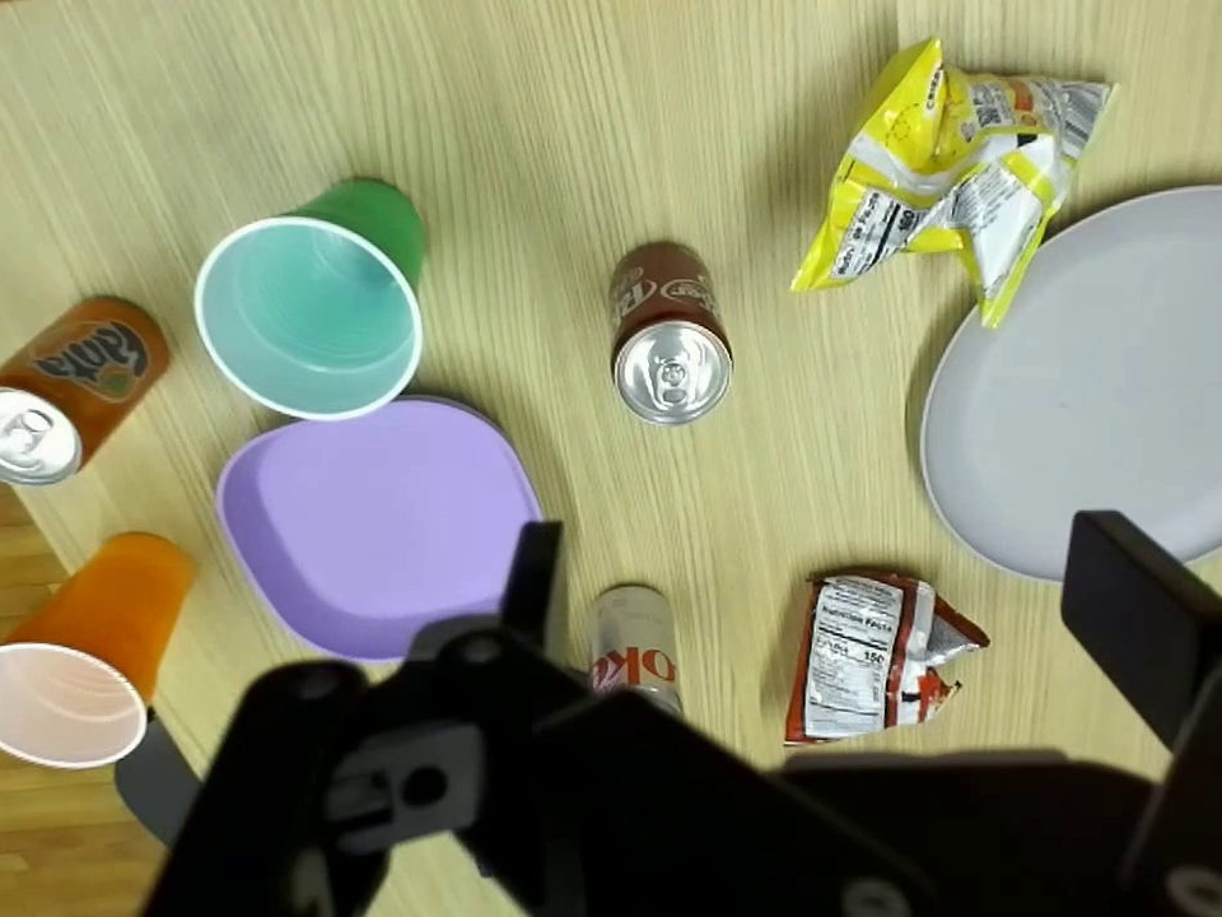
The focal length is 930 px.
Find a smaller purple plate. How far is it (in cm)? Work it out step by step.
Location: (376, 504)
Edge pixels: (254, 586), (515, 453)
Apparent span = √((515 - 254)² + (586 - 453)²) = 293 px
Actual span ≈ 18.9 cm
Depth = focal length · actual span / apparent span = 930 · 18.9 / 293 = 60.0 cm
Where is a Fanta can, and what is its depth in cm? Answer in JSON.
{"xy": [42, 412], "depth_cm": 42.7}
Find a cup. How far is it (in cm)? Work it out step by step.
Location: (54, 692)
Edge pixels: (47, 604), (147, 718)
Apparent span = √((147 - 47)² + (718 - 604)²) = 152 px
Actual span ≈ 8.0 cm
Depth = focal length · actual span / apparent span = 930 · 8.0 / 152 = 48.9 cm
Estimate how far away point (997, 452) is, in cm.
56.6
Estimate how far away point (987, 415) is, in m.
0.553
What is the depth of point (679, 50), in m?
0.445
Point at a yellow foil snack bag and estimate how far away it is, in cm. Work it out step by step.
Location: (954, 176)
Edge pixels: (849, 144), (1044, 226)
Apparent span = √((1044 - 849)² + (226 - 144)²) = 212 px
Actual span ≈ 10.1 cm
Depth = focal length · actual span / apparent span = 930 · 10.1 / 212 = 44.3 cm
